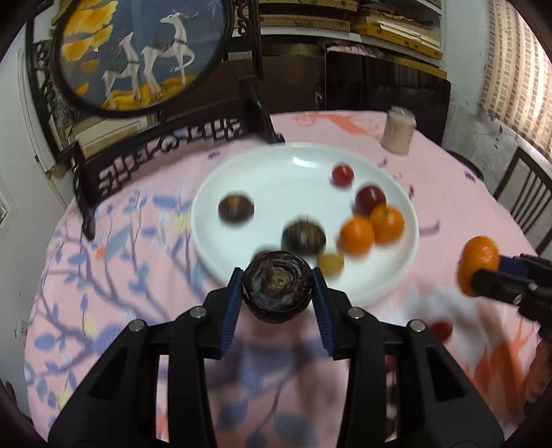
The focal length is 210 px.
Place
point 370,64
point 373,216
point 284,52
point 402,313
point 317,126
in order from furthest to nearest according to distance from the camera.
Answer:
point 370,64
point 284,52
point 317,126
point 373,216
point 402,313

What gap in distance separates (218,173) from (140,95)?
0.618 ft

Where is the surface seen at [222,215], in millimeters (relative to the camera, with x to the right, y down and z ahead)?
(-58, -4, 228)

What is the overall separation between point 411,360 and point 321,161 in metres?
0.29

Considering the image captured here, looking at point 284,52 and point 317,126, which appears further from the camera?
point 284,52

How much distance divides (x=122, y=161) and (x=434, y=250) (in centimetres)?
47.7

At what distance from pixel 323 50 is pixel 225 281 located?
1263mm

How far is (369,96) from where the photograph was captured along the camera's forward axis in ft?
6.19

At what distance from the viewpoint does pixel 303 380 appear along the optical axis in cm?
12.9

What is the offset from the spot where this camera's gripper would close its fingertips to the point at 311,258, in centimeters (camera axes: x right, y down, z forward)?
(3.4, 0.4, 6.6)

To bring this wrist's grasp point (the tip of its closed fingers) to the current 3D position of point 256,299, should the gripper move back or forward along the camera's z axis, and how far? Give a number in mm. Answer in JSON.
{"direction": "back", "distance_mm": 27}

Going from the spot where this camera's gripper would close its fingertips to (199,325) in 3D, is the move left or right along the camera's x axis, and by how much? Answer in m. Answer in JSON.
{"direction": "left", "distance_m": 0.029}

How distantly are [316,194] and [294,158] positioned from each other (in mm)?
74

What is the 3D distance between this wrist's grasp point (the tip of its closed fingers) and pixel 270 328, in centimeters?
6.6

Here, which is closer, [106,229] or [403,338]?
[403,338]

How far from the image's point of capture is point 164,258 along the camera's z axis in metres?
0.21

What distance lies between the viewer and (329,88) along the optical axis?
915mm

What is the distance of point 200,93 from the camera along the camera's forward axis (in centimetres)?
86.5

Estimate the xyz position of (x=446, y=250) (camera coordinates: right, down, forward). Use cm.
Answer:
(21.8, 4.1, 20.3)

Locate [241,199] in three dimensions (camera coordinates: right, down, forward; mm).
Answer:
(-39, -21, 234)

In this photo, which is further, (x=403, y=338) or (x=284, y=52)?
(x=284, y=52)

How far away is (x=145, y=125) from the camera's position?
84.2 centimetres

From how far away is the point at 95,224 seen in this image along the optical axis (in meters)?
0.25

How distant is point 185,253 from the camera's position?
21.4cm

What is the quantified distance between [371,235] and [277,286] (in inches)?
4.89

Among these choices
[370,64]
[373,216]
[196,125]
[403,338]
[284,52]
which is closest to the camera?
[403,338]

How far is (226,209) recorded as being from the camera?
227mm
